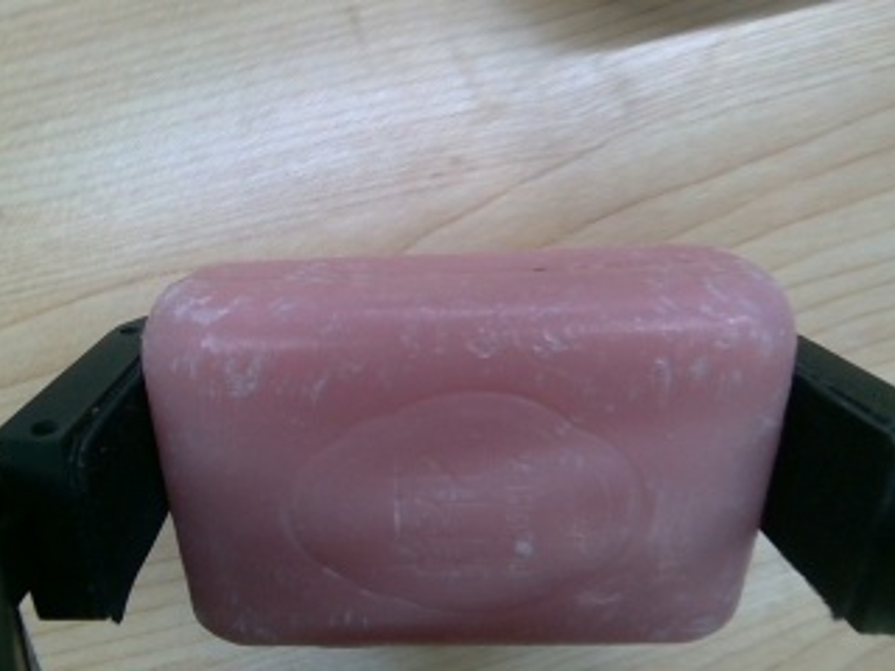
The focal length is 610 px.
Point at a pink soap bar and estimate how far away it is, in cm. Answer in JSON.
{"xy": [468, 431], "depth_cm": 7.0}
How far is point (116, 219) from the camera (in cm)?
12.4
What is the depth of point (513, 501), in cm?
7.3
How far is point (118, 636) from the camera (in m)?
0.14
